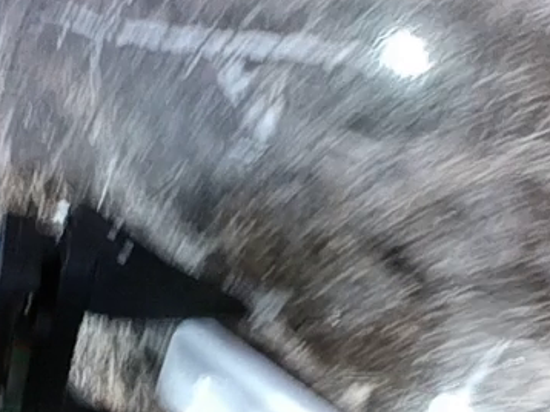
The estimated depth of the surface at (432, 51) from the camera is 17.6 cm.
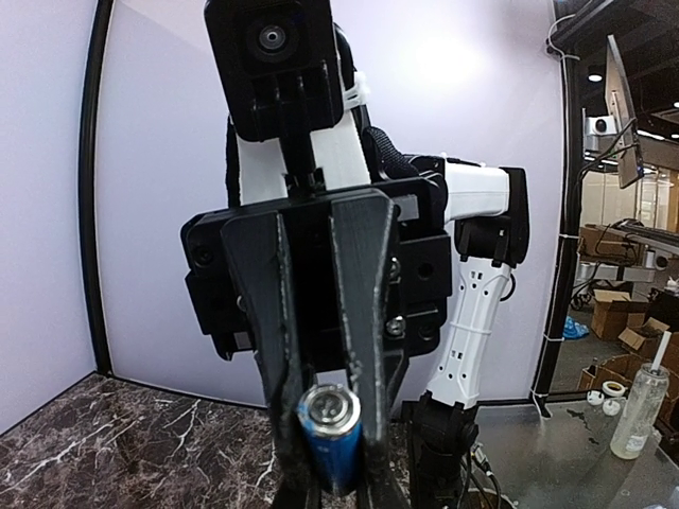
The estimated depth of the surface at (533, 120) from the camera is 56.5 cm.
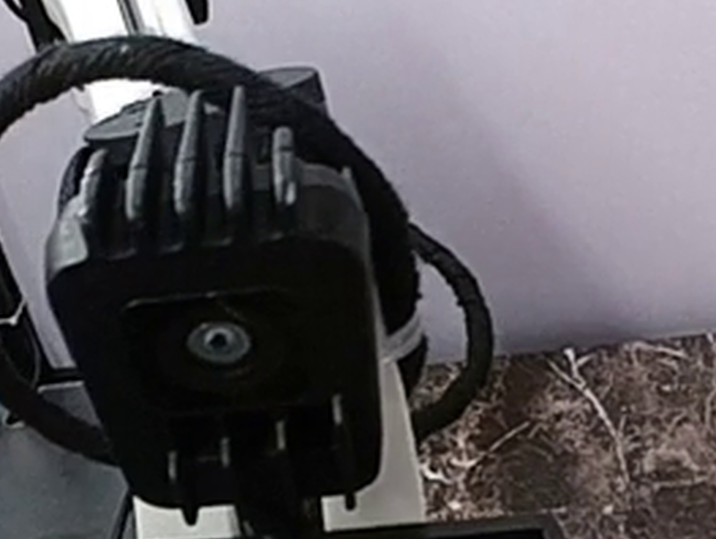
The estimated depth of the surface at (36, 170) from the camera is 75.1 cm.
